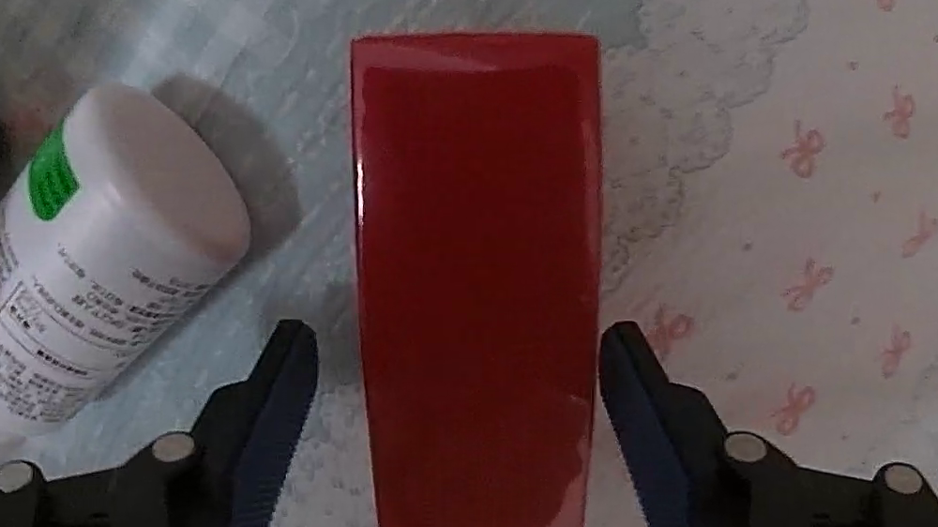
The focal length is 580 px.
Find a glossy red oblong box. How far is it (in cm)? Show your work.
Position in the image: (476, 290)
Endpoints: (357, 298), (599, 295)
Apparent span = sqrt((599 - 357)^2 + (298 - 295)^2) = 242 px
Physical span ≈ 4.0 cm
Distance from the camera = focal length * physical span / apparent span = 580 * 4.0 / 242 = 9.6 cm
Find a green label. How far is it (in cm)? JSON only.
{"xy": [53, 178], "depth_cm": 8.8}
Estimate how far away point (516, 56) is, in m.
0.09
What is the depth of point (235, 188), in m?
0.12
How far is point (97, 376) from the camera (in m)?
0.10
